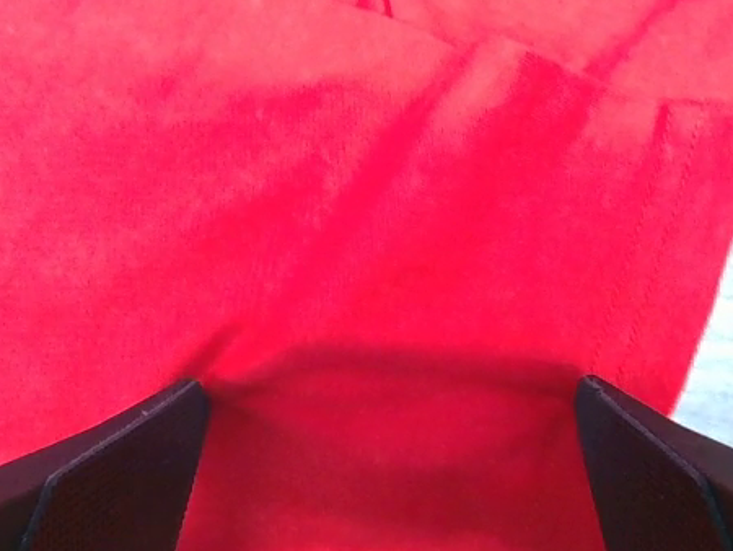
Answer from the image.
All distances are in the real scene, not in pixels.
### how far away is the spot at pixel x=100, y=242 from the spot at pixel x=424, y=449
~89 millimeters

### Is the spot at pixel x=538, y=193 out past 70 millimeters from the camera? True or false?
true

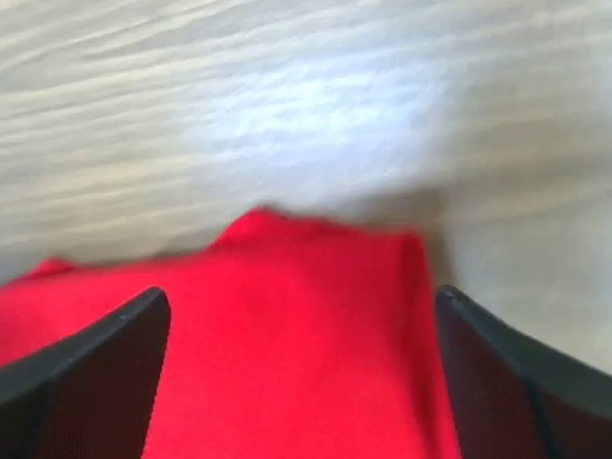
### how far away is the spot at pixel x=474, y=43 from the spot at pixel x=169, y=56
~120 millimeters

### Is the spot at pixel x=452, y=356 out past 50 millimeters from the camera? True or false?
true

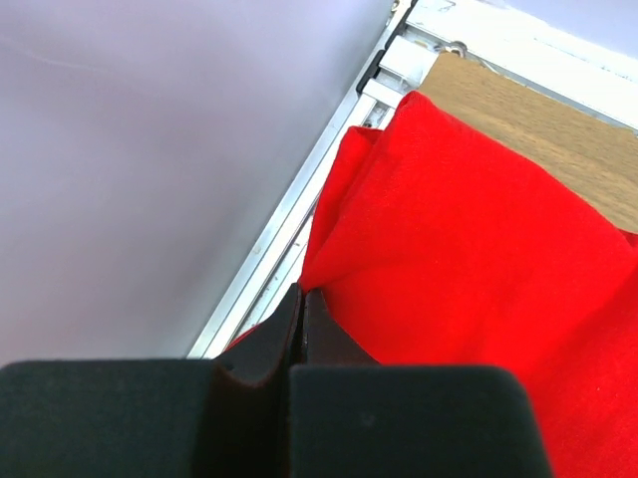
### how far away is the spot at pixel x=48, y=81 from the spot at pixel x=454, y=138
~134 millimeters

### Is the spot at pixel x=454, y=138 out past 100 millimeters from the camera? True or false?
true

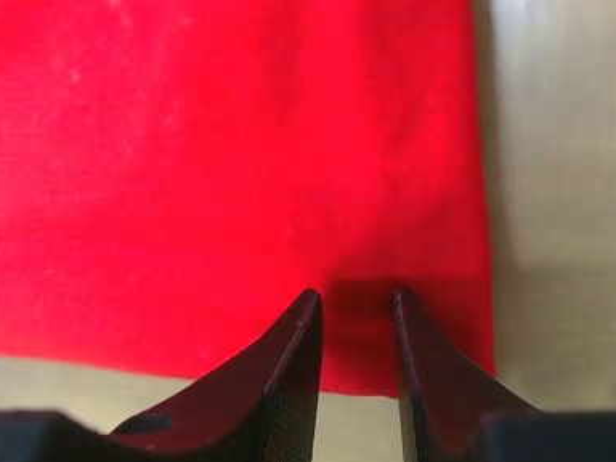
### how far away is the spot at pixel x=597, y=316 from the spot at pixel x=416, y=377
~60 millimeters

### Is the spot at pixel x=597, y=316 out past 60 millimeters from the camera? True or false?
true

